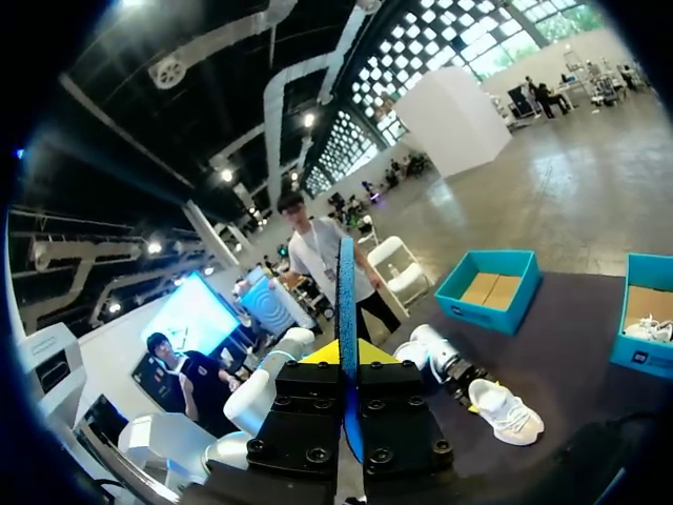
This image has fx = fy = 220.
> distance from camera to the spot at pixel column 296, row 254 (m)? A rough figure will do.
1.7 m
> Can you estimate how far the spot at pixel column 296, row 254 is from the spot at pixel column 368, row 138 (m)? A rough figure will do.
6.9 m
> Who's closer to the camera, the spot at pixel column 437, row 277 or the spot at pixel column 251, row 163?
The spot at pixel column 437, row 277
> Is the spot at pixel column 342, row 100 further away from the camera than the spot at pixel column 183, row 155? True or false?
True
